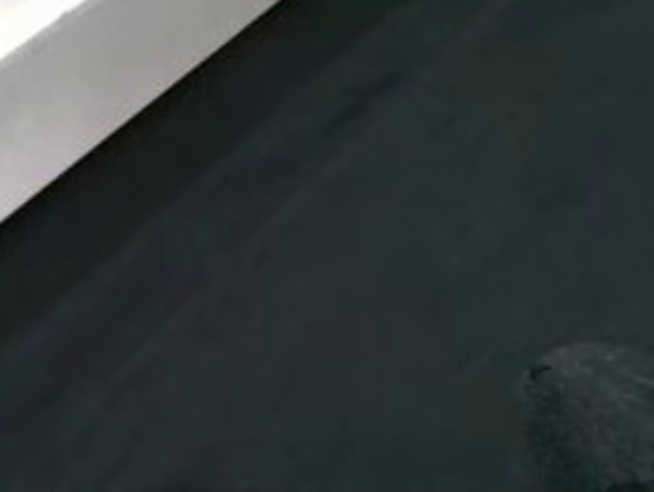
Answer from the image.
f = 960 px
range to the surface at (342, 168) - 18.8 centimeters
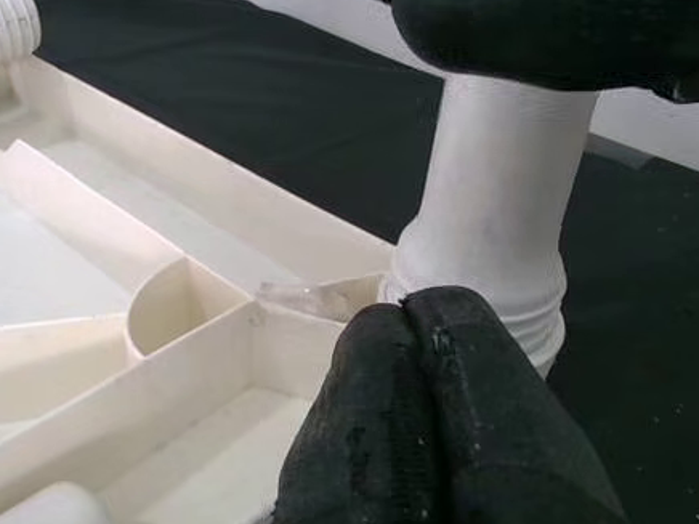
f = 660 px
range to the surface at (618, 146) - 40.0 centimeters
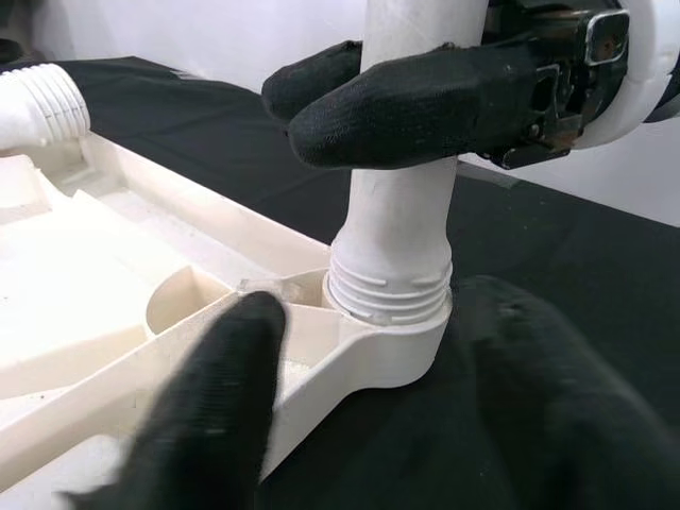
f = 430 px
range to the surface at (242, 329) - 7.8 centimeters
